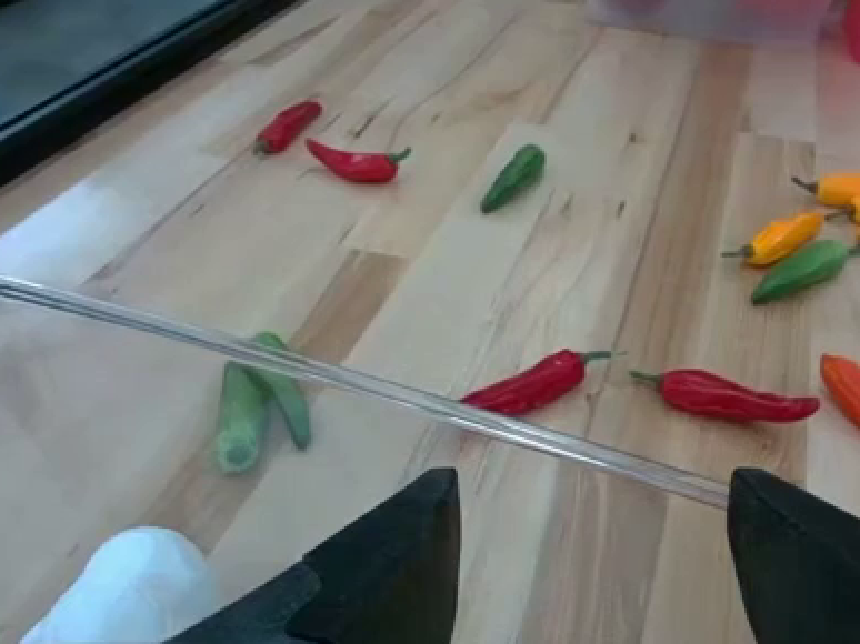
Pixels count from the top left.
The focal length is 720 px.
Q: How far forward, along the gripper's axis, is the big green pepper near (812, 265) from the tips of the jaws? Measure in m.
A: 0.214 m
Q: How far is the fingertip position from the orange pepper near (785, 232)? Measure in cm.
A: 25.6 cm
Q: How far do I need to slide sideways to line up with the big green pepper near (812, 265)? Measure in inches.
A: 4.4 in to the right
